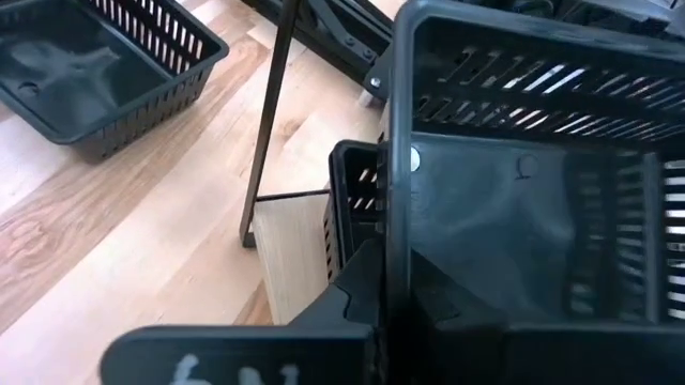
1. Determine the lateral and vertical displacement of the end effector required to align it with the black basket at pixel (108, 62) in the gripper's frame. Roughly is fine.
Left 18 cm; up 6 cm
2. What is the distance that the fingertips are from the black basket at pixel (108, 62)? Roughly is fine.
Around 26 cm
